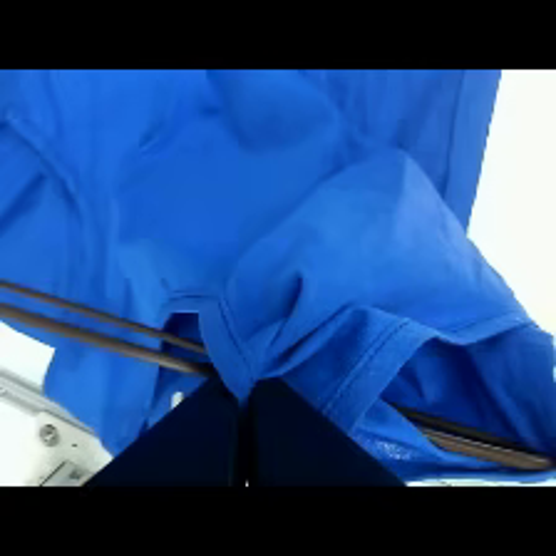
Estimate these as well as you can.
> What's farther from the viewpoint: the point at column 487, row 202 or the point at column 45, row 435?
point at column 45, row 435
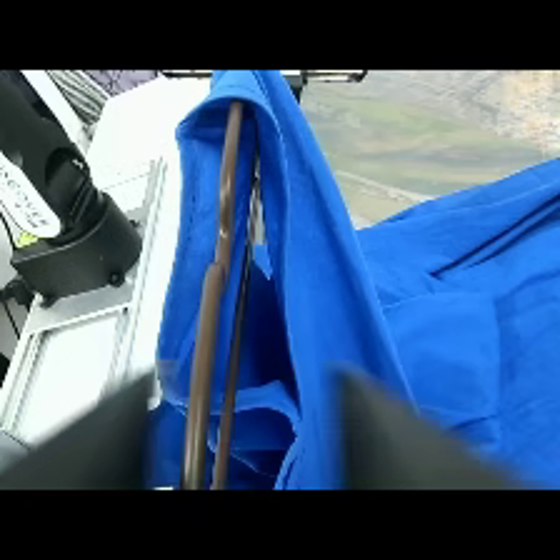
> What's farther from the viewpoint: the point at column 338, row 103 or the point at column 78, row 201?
point at column 338, row 103
